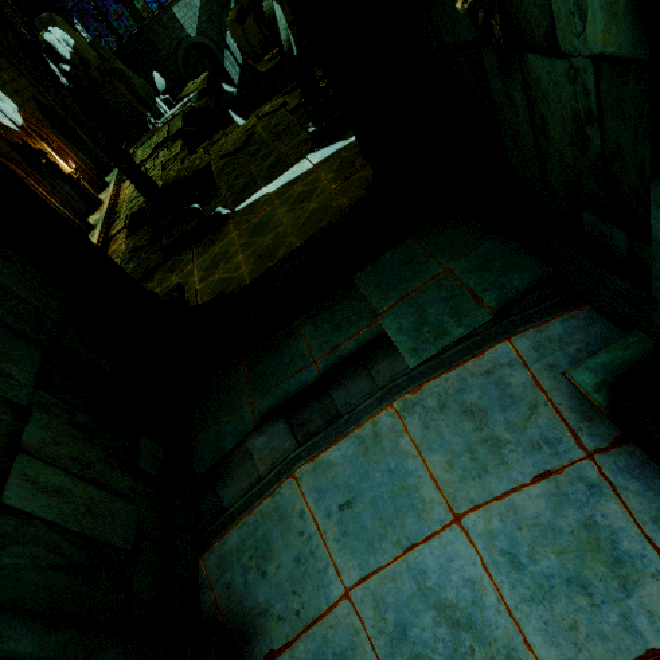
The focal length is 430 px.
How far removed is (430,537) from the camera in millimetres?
2752

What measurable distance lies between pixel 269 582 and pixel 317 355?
2.11 m

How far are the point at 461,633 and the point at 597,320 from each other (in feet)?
7.40

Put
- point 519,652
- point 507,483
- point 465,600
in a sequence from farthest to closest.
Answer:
point 507,483 → point 465,600 → point 519,652

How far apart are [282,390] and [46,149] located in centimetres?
2121

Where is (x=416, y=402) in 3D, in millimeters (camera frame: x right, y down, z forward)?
(688, 593, 3457)

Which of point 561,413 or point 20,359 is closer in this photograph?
point 561,413

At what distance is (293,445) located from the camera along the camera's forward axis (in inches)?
150

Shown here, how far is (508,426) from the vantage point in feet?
9.72

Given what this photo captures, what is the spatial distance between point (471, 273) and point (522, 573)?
2.45 meters

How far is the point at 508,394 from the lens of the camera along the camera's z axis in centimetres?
311

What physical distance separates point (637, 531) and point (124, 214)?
67.4ft

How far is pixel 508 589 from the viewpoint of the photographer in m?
2.38

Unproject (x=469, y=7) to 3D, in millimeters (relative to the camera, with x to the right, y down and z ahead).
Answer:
(809, -1867, 2614)

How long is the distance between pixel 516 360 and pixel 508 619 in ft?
5.56

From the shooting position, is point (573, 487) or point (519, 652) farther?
point (573, 487)

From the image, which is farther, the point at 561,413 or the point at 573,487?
the point at 561,413

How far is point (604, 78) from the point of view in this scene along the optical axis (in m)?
2.26

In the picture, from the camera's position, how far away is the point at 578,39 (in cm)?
227

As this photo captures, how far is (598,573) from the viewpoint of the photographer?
88.1 inches

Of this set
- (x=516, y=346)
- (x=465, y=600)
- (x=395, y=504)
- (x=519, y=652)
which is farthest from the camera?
(x=516, y=346)

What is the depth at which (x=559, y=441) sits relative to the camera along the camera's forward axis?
9.00 ft

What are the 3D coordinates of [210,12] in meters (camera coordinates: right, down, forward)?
(-10.14, -26.63, 37.22)
